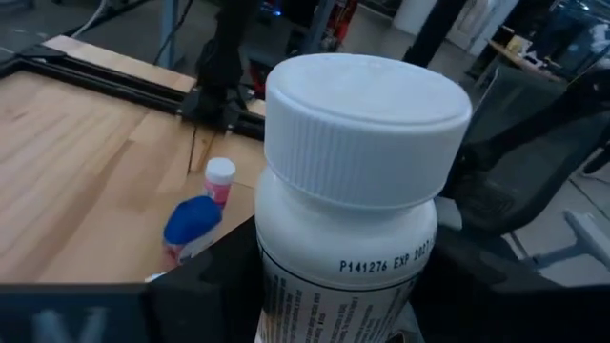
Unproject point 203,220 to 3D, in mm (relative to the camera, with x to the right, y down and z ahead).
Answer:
(-114, 50, 339)

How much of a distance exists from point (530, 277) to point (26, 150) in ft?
2.108

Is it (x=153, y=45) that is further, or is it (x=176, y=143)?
(x=153, y=45)

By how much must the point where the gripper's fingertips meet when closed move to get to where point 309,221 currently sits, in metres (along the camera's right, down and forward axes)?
(-0.010, -0.009, -0.040)

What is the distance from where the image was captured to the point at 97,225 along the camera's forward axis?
0.429 metres

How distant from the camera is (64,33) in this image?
8.037 feet

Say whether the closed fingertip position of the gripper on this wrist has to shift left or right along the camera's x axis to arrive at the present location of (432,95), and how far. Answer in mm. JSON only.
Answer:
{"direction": "right", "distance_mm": 17}

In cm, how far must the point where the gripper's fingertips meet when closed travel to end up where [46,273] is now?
42.1

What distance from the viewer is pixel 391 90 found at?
66 millimetres

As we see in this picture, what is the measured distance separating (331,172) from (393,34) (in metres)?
5.580

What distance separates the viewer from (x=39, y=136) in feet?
1.659

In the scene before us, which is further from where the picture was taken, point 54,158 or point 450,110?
point 54,158

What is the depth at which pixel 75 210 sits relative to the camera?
1.426ft

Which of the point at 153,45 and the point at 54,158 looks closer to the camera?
the point at 54,158

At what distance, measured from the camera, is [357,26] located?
475.5 cm

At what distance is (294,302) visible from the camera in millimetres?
78

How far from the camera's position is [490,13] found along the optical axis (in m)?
4.685

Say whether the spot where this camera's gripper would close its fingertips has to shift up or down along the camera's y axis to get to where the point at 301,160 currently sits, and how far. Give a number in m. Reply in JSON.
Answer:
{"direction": "up", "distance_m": 0.022}

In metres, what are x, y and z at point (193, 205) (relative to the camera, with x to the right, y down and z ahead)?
(-0.127, 0.034, 0.343)

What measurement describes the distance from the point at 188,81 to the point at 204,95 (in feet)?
0.577

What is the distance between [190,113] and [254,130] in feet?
0.462

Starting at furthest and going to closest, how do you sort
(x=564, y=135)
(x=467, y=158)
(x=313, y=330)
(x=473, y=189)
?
(x=473, y=189) → (x=564, y=135) → (x=467, y=158) → (x=313, y=330)

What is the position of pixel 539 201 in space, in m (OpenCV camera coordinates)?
(0.858, 0.099, 1.125)

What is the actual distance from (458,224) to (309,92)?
0.874 metres

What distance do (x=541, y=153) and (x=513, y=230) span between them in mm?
328

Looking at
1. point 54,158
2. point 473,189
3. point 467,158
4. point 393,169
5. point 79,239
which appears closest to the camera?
point 393,169

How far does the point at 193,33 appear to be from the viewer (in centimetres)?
323.3
